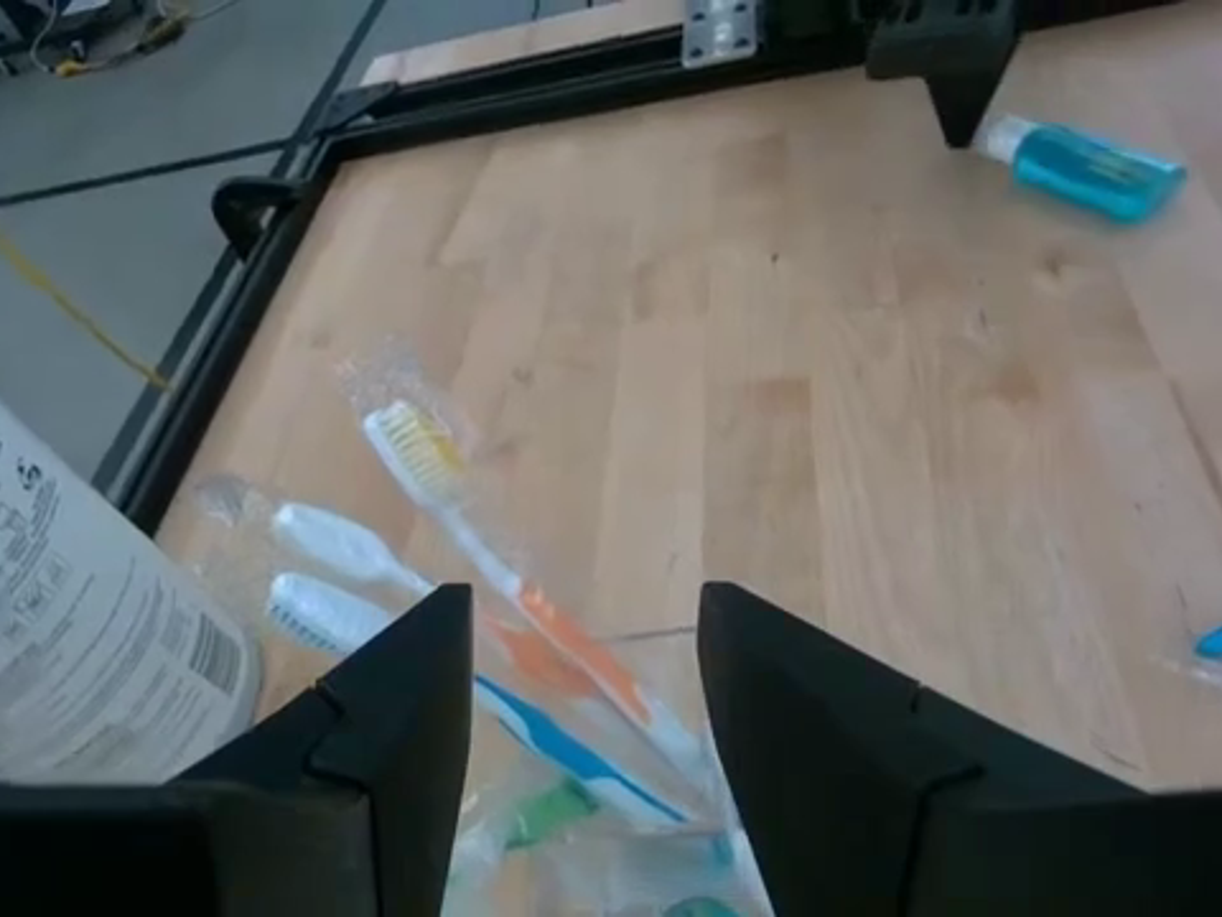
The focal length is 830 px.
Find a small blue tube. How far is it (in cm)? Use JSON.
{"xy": [1095, 174], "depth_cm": 39.6}
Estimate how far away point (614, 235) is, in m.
0.504
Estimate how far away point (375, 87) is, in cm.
70.0
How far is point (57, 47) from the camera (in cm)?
397.8
